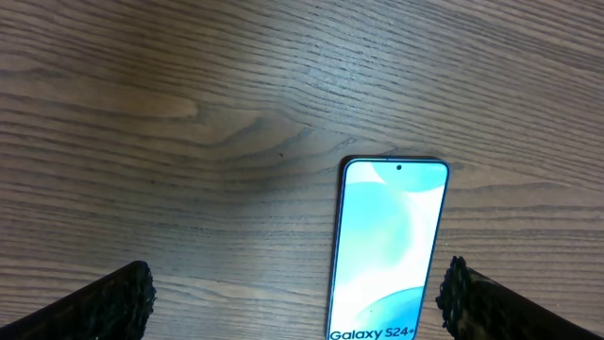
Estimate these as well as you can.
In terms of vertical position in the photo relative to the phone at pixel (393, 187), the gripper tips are further down.
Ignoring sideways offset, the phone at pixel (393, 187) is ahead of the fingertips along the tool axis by 0.110 metres.
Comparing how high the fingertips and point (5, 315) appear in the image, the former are higher.
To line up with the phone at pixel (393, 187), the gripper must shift right.
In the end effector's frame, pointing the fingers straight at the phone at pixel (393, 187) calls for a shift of 0.061 metres right and 0.029 metres down.
